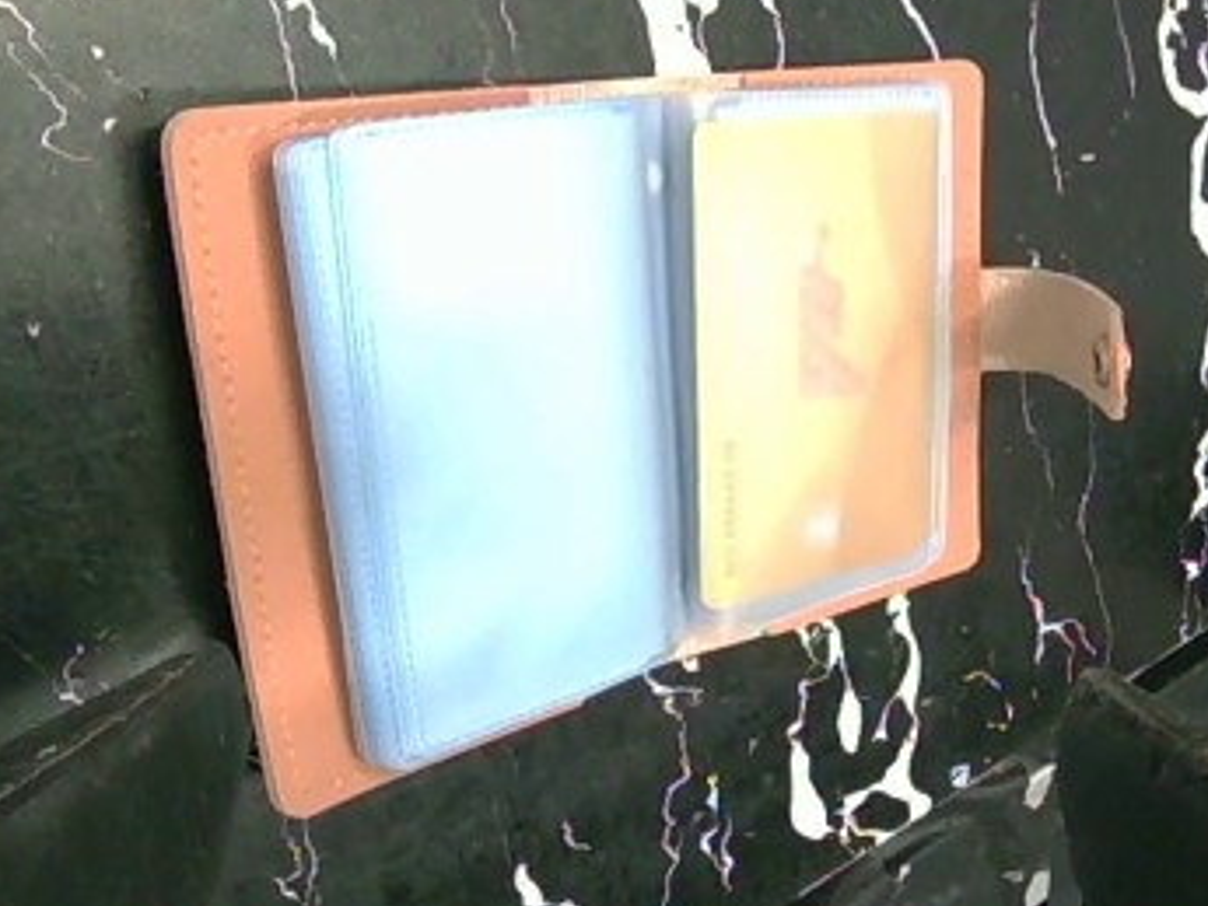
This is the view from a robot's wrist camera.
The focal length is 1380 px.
(1) Can you estimate how long the orange credit card is? Give it in millimetres. No need to be exact. Answer in a sentence.
Solution: From one end to the other, the orange credit card is roughly 91mm.
(2) What's the distance to the orange credit card from the camera position? Give it in millimetres. No need to be exact. Answer in a sentence.
Solution: The orange credit card sits 244mm from the camera.
